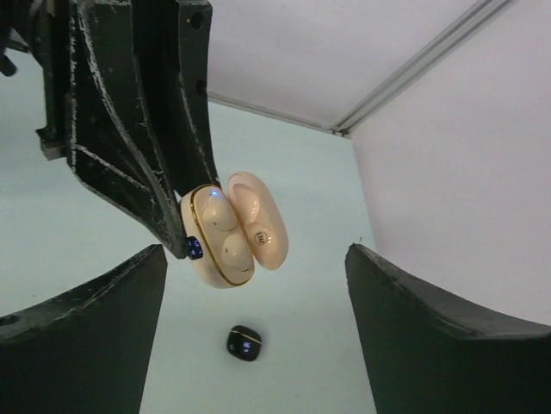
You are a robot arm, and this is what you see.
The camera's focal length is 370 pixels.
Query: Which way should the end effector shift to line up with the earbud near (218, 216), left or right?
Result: Left, as far as I can tell.
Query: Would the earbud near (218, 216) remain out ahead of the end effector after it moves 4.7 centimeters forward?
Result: no
